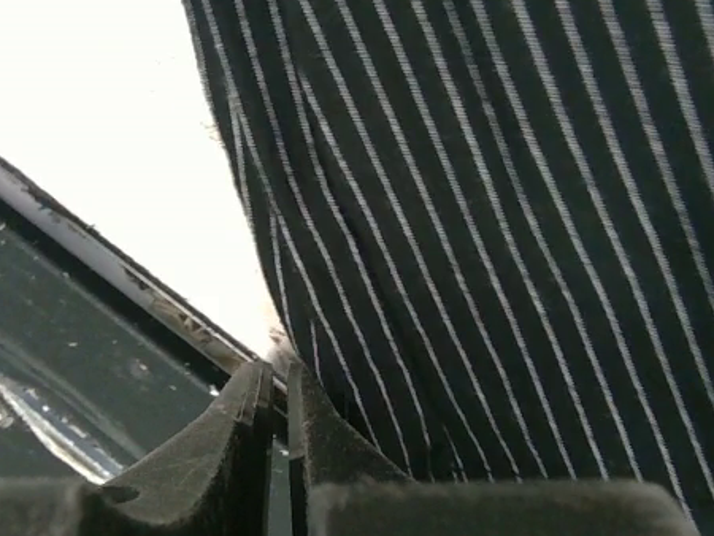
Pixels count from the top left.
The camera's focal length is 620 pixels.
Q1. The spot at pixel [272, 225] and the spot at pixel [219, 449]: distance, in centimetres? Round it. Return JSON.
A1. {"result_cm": 6}

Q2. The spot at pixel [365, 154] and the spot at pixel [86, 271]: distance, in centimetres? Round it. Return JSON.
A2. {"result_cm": 10}

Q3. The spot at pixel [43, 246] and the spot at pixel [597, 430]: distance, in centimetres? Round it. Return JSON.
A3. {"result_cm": 15}

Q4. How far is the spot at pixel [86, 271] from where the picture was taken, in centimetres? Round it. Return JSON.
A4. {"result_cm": 17}

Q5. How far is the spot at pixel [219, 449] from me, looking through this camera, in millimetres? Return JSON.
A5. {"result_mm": 89}

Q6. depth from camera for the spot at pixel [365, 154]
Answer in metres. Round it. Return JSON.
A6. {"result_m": 0.12}

